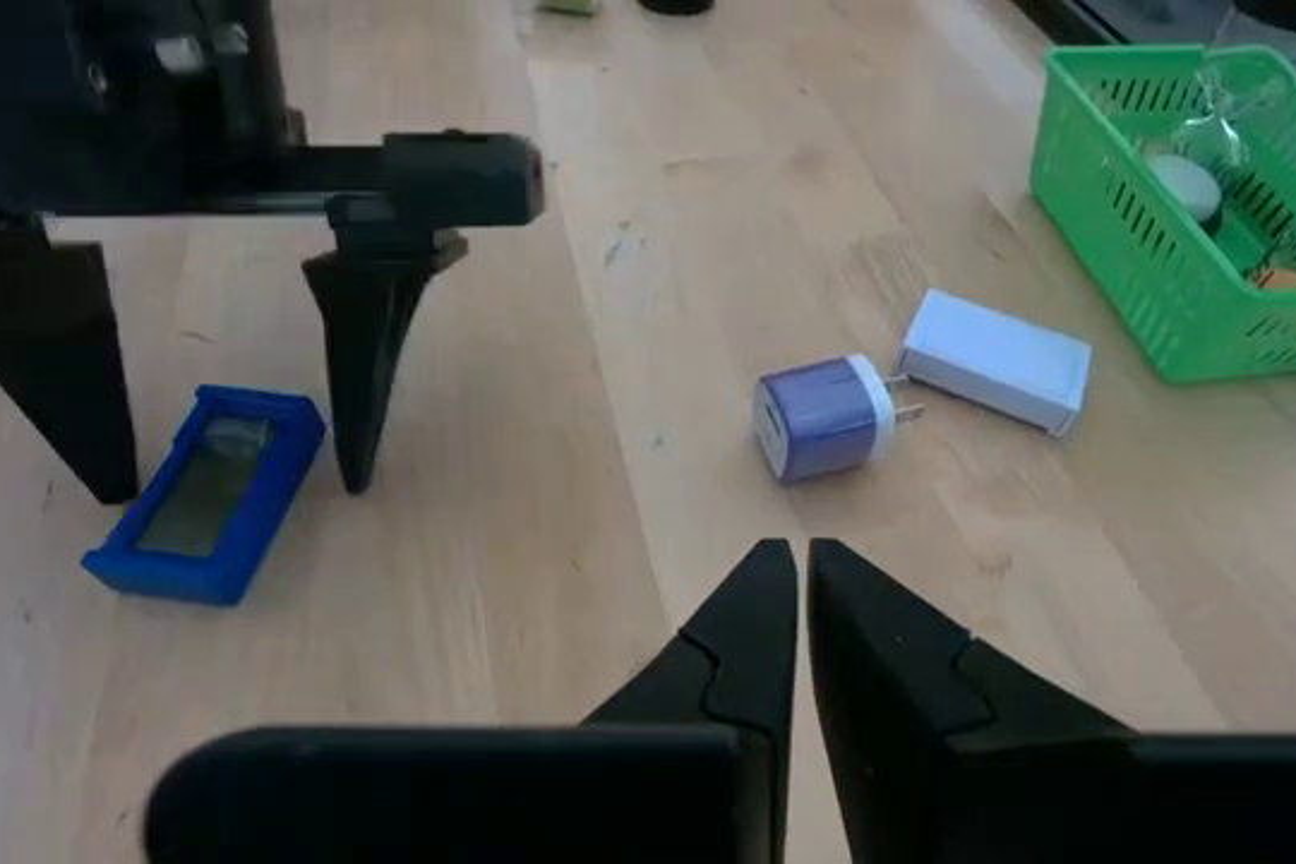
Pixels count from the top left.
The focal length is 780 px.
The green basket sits 10.0 inches from the camera.
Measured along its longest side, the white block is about 2.4 inches.
